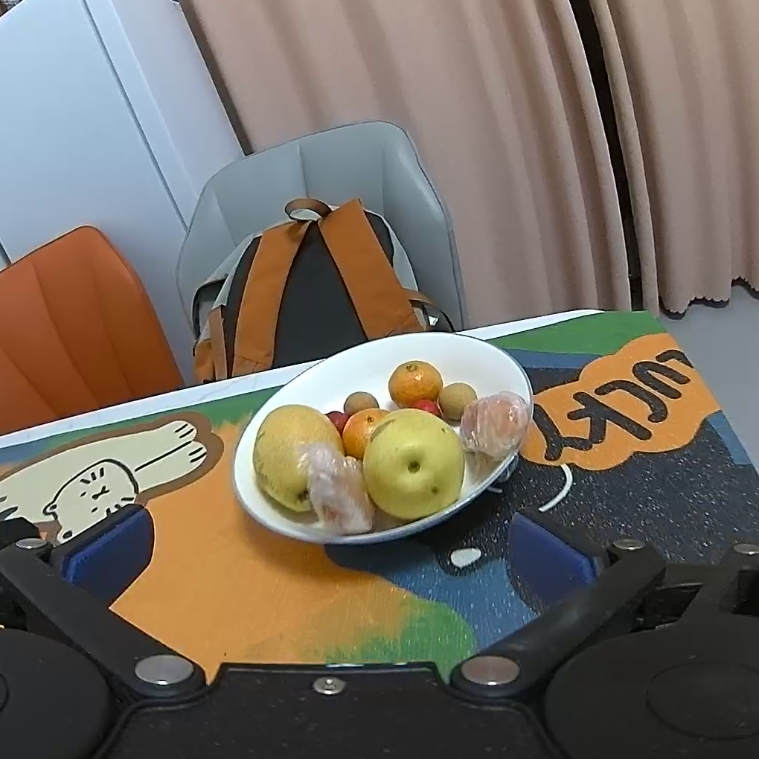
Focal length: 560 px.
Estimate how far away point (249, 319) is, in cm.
77.4
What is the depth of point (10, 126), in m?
0.992
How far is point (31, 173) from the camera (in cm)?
105.2
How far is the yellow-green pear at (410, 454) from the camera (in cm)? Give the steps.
Actual span: about 5.9 cm
Opposite edges: (398, 411), (427, 515)
Span in pixels = sqrt((427 - 398)^2 + (515 - 411)^2) = 108 px
Distance = focal length * actual span / span in pixels = 560 * 5.9 / 108 = 30.6 cm
